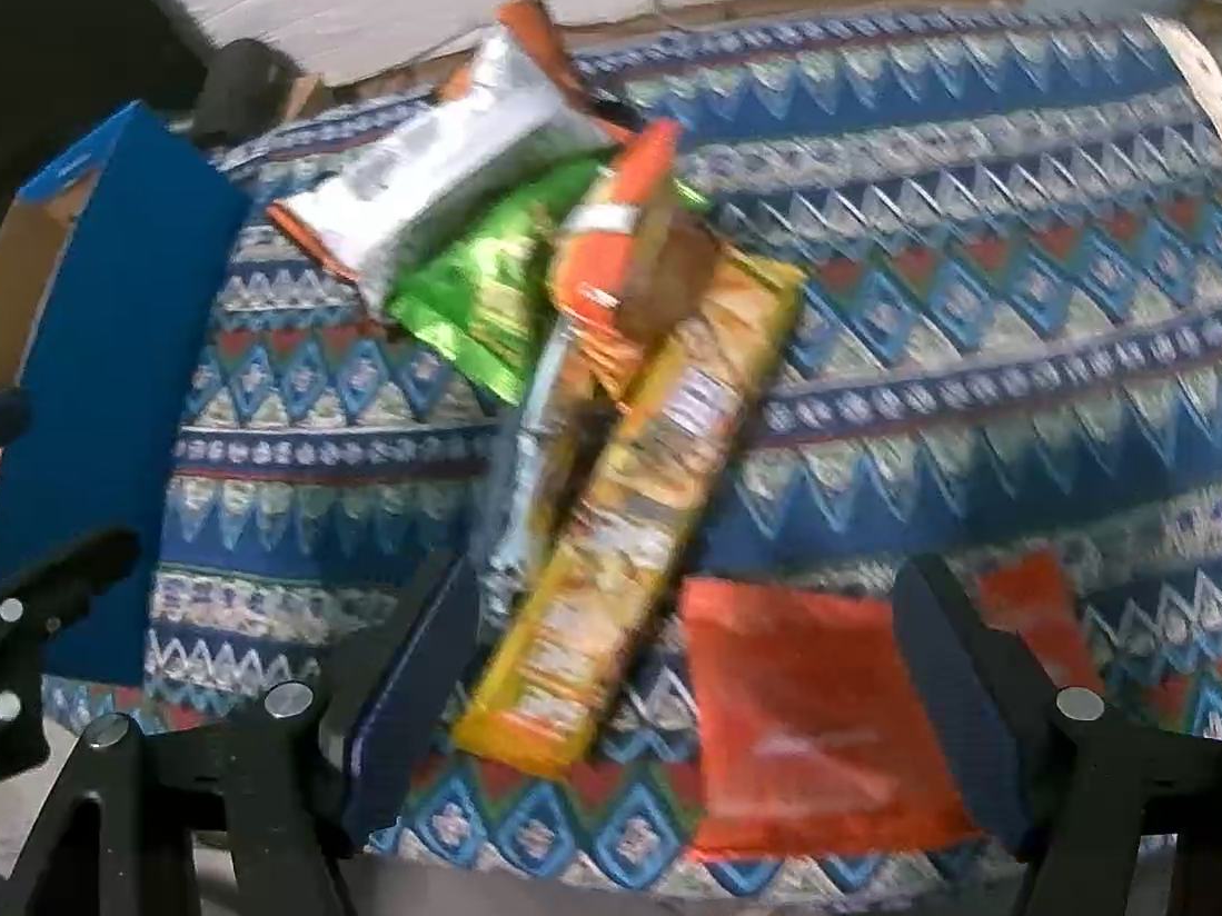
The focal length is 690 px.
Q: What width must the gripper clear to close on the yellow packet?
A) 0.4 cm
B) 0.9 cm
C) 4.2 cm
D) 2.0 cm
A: C
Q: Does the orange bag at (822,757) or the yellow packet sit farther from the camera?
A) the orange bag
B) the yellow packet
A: B
